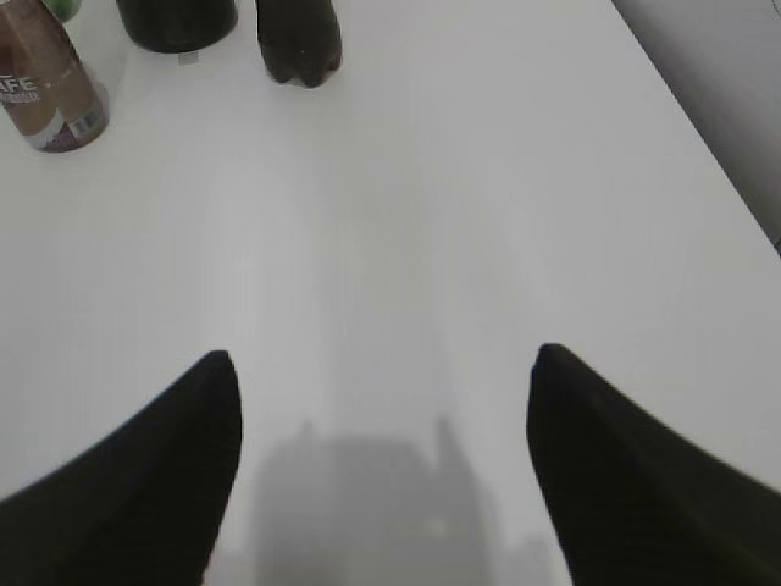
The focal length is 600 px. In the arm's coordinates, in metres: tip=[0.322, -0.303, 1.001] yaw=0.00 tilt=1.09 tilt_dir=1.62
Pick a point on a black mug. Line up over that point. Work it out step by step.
Black mug: pixel (164, 25)
Going straight down, the gripper lands at: (416, 569)
Gap right in the picture ~ -0.164 m
Gap up in the picture ~ 0.352 m
Picture right, in the arm's axes = (cos(yaw), sin(yaw)) = (cos(0.00), sin(0.00)) = (1.000, 0.000)
Picture up, in the arm's axes = (-sin(yaw), cos(yaw)) = (0.000, 1.000)
Move = gap right * picture right + gap up * picture up = -0.164 * (1.000, 0.000) + 0.352 * (0.000, 1.000) = (-0.164, 0.352) m
Target = tip + move = (0.322, -0.303) + (-0.164, 0.352) = (0.158, 0.049) m
Length of the move = sqrt((-0.164)**2 + 0.352**2) = 0.388 m
Lined up before the move (within 0.02 m)? 0.388 >= 0.02, so no
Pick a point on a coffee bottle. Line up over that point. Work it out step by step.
Coffee bottle: pixel (50, 98)
Going straight down, the gripper lands at: (416, 569)
Gap right in the picture ~ -0.201 m
Gap up in the picture ~ 0.244 m
Picture right, in the arm's axes = (cos(yaw), sin(yaw)) = (cos(0.00), sin(0.00)) = (1.000, 0.000)
Picture up, in the arm's axes = (-sin(yaw), cos(yaw)) = (0.000, 1.000)
Move = gap right * picture right + gap up * picture up = -0.201 * (1.000, 0.000) + 0.244 * (0.000, 1.000) = (-0.201, 0.244) m
Target = tip + move = (0.322, -0.303) + (-0.201, 0.244) = (0.121, -0.059) m
Length of the move = sqrt((-0.201)**2 + 0.244**2) = 0.316 m
Lined up before the move (within 0.02 m)? 0.316 >= 0.02, so no
